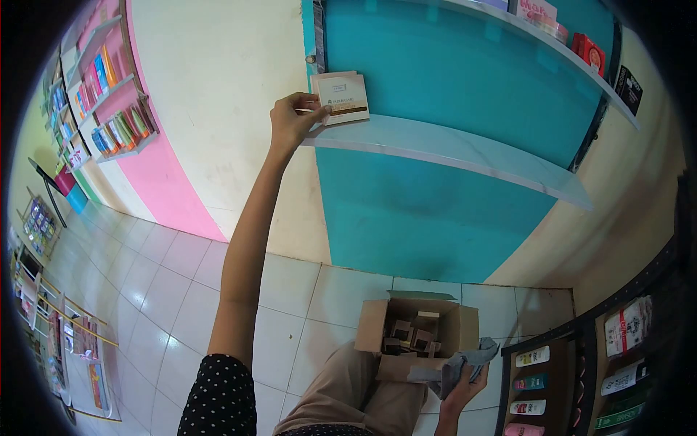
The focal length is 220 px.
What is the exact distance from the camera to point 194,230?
0.969 meters

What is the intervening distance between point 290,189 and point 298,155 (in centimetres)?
12.4

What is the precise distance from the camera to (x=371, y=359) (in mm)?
603

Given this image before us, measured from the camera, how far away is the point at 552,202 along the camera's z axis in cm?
40.9

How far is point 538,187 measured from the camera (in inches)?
11.27

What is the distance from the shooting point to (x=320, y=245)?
0.807m

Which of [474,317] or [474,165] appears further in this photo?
[474,317]

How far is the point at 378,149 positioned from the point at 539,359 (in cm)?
82.3

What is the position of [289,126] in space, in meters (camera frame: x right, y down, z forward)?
(-0.082, -0.134, 0.273)

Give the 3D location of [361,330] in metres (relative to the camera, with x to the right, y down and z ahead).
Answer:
(0.032, 0.305, 0.598)

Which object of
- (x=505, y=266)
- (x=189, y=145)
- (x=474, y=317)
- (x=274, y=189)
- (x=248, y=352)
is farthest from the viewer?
(x=505, y=266)

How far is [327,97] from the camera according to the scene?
30.9 centimetres

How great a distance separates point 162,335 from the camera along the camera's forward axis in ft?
2.179

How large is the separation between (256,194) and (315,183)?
31.3 cm

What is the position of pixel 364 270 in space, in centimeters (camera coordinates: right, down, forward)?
(5.8, 18.2, 89.3)

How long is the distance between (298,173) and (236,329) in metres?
0.418

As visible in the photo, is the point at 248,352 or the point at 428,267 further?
the point at 428,267

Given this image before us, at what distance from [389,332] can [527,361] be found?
1.797ft

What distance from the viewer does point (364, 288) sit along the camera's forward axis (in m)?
0.863

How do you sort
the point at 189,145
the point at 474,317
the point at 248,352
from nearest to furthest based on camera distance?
the point at 248,352, the point at 189,145, the point at 474,317

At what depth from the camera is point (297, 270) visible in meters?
0.896

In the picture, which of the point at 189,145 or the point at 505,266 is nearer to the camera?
the point at 189,145

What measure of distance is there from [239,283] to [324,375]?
17.08 inches
